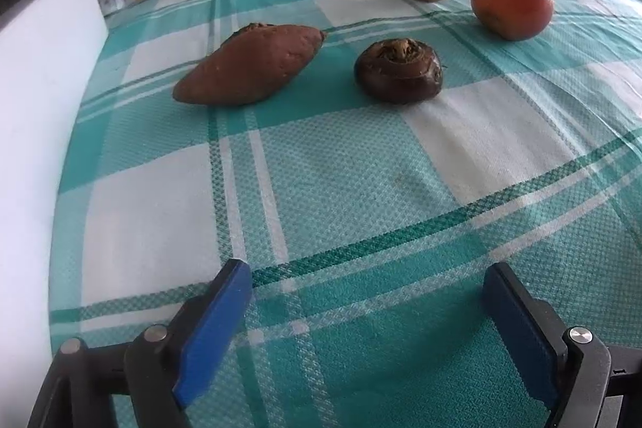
### In a list sorted by increasing x-coordinate, would an object exactly at the image centre come after or before the red fruit at (511, 0)?
a. after b. before
b. before

### If someone behind the camera can't find the sweet potato, should I say check to the left or right of the dark brown fruit at (397, 71)?
a. right b. left
b. left

### In a horizontally flipped copy of this photo, which side of the sweet potato would the red fruit at (511, 0) be on: left or right?
a. left b. right
a. left

